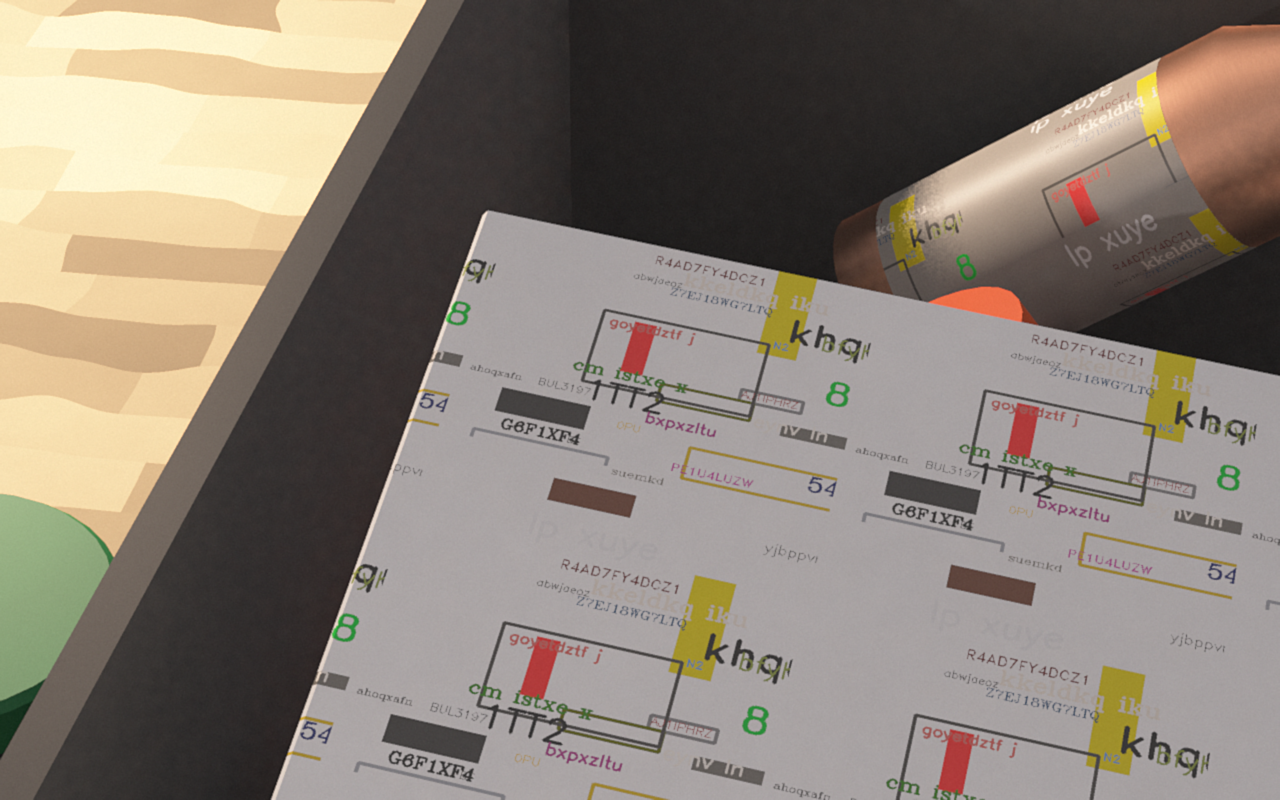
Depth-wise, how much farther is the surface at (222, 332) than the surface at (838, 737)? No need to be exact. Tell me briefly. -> Roughly 461 millimetres.
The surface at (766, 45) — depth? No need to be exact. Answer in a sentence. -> I'd estimate 906 millimetres.
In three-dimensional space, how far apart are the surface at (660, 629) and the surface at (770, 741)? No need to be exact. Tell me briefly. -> approx 28 millimetres
